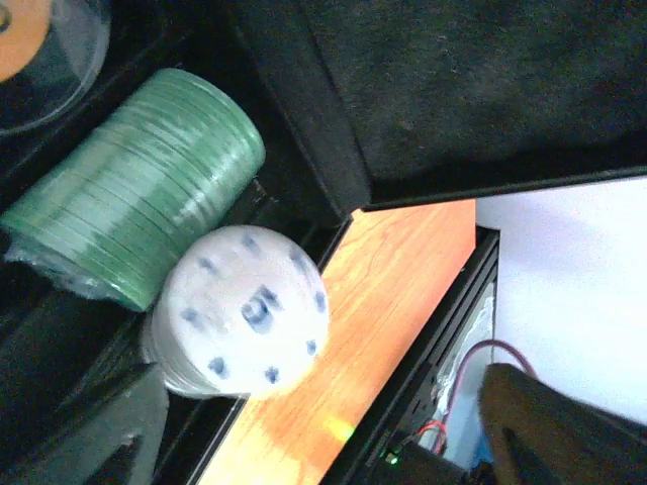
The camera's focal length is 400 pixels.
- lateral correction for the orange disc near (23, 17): left
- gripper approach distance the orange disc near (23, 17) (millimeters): 25
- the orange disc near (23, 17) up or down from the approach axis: up
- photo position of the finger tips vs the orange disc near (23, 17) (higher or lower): lower
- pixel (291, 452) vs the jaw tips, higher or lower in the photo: lower
